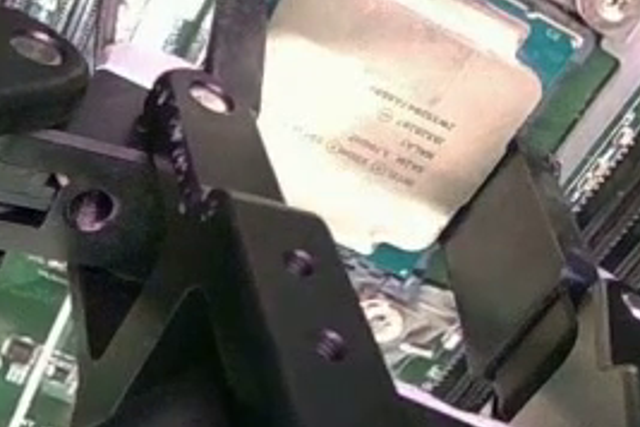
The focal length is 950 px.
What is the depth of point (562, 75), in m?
0.148
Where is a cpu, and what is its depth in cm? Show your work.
Position in the image: (394, 77)
Edge pixels: (267, 33), (500, 156)
Size in the image = √((500 - 267)² + (156 - 33)²) = 263 px
True size ≈ 4.2 cm
Distance from the camera = focal length · true size / size in the image = 950 · 4.2 / 263 = 15.2 cm
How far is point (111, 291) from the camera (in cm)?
11.0
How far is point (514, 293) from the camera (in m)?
0.131
